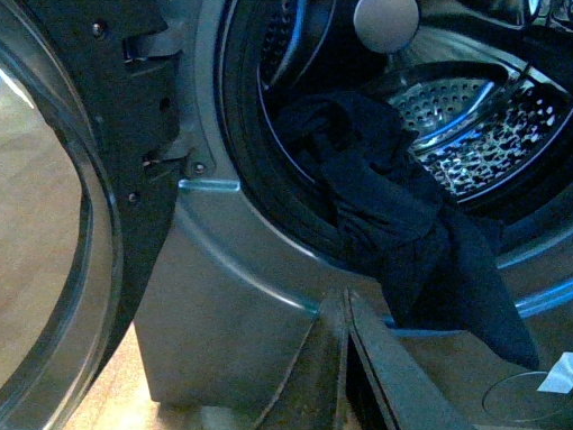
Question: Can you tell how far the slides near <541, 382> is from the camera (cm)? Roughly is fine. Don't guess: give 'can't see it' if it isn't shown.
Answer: can't see it

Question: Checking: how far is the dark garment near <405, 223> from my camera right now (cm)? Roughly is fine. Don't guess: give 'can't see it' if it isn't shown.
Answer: 42 centimeters.

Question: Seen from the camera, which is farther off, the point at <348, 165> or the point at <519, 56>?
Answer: The point at <519, 56>.

